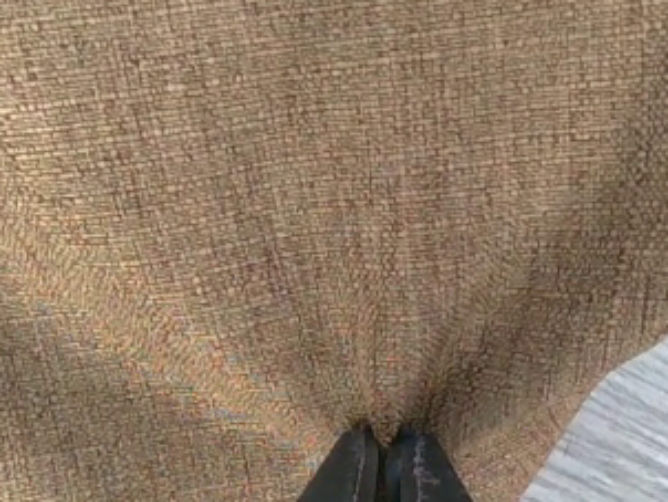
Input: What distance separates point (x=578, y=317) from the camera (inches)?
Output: 5.3 in
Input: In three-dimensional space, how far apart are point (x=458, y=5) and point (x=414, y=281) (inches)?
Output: 1.6 in
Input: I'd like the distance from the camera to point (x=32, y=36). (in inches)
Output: 5.3 in
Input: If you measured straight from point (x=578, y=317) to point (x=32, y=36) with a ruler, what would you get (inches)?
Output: 3.6 in
